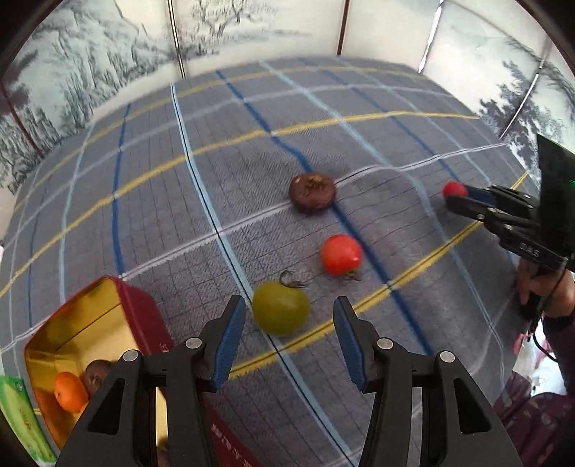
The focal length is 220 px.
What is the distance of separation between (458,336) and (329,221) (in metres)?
0.157

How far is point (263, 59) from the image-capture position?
47.4 cm

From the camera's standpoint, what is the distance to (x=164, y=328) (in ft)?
0.466

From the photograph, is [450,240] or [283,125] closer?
[450,240]

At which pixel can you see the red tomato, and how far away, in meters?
[340,254], 0.155 meters

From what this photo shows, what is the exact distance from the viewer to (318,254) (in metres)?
0.181

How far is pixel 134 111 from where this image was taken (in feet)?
0.968

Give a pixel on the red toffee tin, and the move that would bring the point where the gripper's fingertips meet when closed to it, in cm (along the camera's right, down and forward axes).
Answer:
[144,316], offset (-9.9, 1.6, -0.8)

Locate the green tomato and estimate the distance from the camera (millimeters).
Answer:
(281, 313), 130 millimeters

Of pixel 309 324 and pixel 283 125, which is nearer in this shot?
pixel 309 324

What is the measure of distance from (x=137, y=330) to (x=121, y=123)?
1.304 feet

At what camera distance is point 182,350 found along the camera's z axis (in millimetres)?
68

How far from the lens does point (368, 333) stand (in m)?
0.082

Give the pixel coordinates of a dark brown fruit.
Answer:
[97,372]

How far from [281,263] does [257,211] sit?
0.179ft

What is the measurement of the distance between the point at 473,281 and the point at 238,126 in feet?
1.108

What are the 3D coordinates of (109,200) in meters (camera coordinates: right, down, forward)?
(-0.218, -0.052, 0.199)

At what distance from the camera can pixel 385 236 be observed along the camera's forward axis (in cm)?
18.1

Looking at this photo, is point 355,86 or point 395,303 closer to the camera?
point 395,303

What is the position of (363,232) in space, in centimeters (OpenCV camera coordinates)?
(6.6, -0.9, 18.7)

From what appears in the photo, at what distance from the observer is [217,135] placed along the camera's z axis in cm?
24.6

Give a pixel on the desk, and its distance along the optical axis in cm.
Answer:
(216, 151), 22.2 cm
